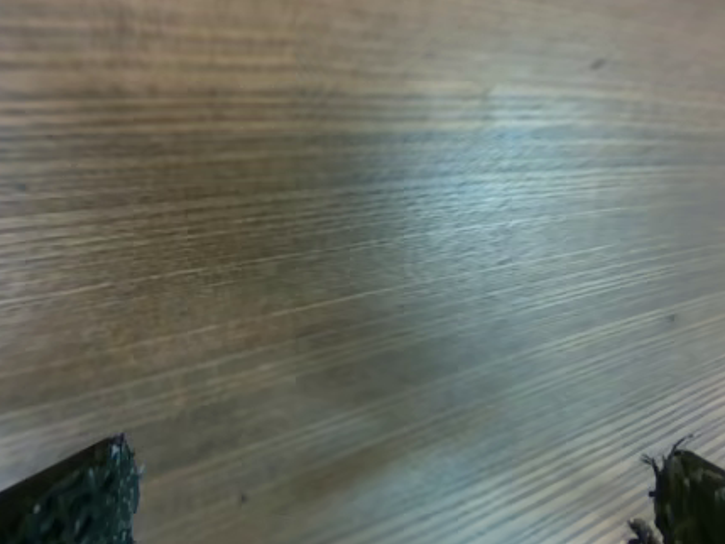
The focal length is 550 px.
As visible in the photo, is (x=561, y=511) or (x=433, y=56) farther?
(x=561, y=511)

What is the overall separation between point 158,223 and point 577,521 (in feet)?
0.69

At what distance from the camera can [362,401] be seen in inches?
6.51

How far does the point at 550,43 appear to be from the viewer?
0.18 meters

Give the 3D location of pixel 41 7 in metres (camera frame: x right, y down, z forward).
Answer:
(-0.063, -0.053, 0.114)

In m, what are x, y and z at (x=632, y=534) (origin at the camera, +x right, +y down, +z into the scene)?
(0.133, 0.130, 0.257)

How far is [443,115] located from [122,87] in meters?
0.09

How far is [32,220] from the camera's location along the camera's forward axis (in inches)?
4.65

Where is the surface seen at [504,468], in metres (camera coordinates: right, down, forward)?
(0.054, 0.074, 0.202)

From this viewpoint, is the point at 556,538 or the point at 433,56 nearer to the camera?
the point at 433,56

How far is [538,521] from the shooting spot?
21.7 centimetres

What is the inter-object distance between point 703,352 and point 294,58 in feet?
0.82

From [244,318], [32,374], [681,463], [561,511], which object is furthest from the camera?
[561,511]

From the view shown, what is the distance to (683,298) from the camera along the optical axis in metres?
0.25

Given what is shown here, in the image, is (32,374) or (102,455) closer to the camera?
(102,455)

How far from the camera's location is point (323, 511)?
0.539ft

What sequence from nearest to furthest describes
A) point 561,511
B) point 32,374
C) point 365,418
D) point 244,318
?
point 32,374, point 244,318, point 365,418, point 561,511

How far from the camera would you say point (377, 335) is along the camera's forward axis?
0.540ft

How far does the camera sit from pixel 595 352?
0.723 feet

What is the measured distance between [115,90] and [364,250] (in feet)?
0.24

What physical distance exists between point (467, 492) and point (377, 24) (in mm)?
157

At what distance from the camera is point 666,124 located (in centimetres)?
22.4

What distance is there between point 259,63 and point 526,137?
0.09 metres
